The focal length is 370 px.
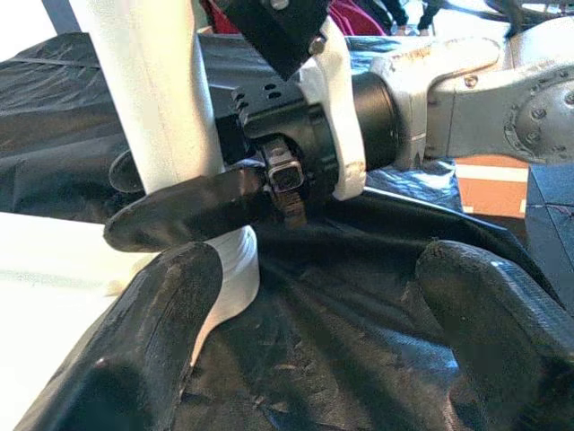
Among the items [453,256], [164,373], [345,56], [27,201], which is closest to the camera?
[164,373]

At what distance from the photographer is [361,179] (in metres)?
0.141

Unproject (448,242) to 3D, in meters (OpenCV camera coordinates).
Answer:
(0.040, 0.006, 0.091)

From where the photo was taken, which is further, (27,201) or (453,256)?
(27,201)

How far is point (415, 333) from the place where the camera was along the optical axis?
153 mm

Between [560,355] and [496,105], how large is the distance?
0.113m

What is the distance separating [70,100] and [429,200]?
362mm

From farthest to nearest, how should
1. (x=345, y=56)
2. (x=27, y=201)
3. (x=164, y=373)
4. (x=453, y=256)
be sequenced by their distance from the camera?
1. (x=27, y=201)
2. (x=345, y=56)
3. (x=453, y=256)
4. (x=164, y=373)

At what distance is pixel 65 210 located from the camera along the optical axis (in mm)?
234

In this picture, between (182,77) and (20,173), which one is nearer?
(182,77)

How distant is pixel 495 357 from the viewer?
68 millimetres

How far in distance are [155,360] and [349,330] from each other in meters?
0.109

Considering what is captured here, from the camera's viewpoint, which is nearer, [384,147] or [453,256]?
[453,256]

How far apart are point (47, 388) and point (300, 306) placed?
119 millimetres

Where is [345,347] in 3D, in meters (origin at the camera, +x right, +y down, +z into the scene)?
(0.023, 0.055, 0.151)

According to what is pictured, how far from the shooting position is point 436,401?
0.436 feet

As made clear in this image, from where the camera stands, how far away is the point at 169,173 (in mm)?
136

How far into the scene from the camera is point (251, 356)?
6.06 inches

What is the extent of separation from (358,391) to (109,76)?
145 mm

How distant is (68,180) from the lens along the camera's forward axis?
9.81 inches

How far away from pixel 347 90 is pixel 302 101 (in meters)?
0.017

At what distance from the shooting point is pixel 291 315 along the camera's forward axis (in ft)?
0.540

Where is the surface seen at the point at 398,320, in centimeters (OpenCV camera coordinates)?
(4.7, 4.5, 15.8)
